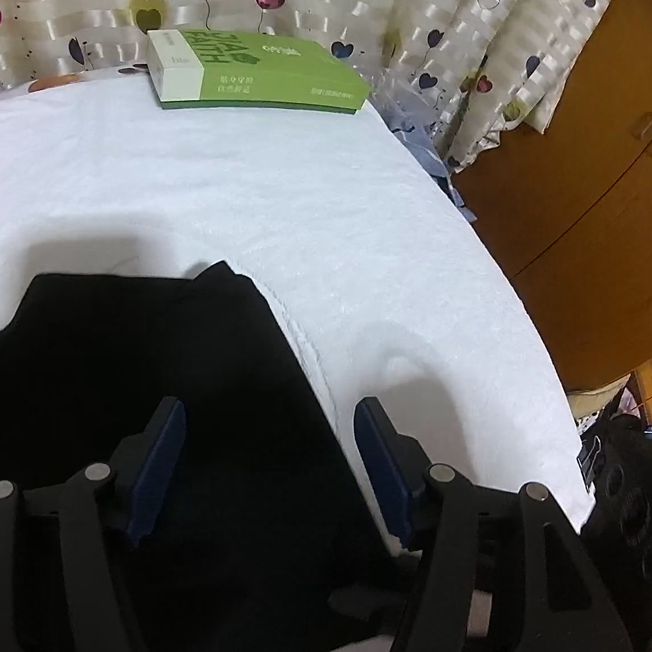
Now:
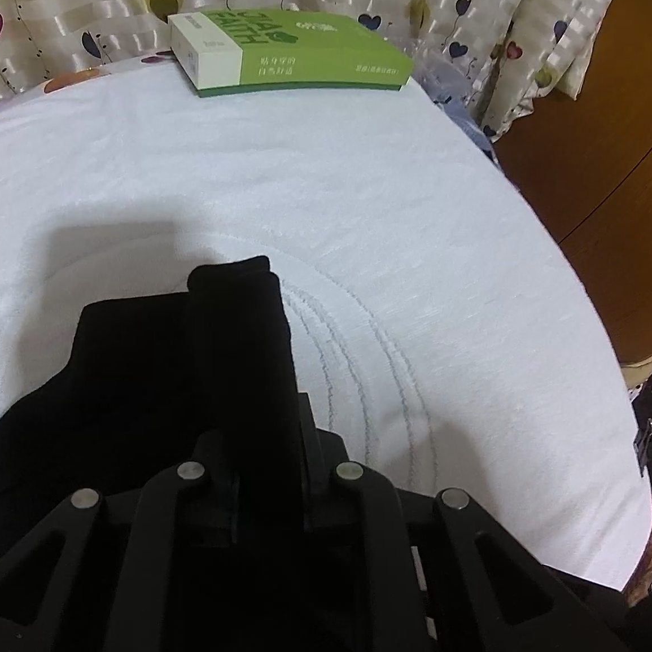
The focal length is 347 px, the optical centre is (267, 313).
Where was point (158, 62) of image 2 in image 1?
[133, 73]
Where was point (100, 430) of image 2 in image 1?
[31, 380]
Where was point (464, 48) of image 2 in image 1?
[434, 79]
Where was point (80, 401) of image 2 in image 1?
[18, 353]
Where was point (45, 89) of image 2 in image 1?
[29, 88]
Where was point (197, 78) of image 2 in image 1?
[161, 91]
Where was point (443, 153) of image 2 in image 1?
[385, 173]
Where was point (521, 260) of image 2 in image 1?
[451, 273]
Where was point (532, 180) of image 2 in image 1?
[493, 212]
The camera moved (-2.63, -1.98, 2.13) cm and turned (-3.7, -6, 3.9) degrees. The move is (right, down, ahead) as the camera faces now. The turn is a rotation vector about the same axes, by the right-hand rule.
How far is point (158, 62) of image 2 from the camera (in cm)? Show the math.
Same point in image 1: (133, 73)
Lens distortion: too large to triangulate
Estimated depth ≈ 28.7 cm
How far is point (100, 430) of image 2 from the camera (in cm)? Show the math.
Same point in image 1: (31, 380)
Lens distortion: too large to triangulate
Estimated depth ≈ 13.1 cm
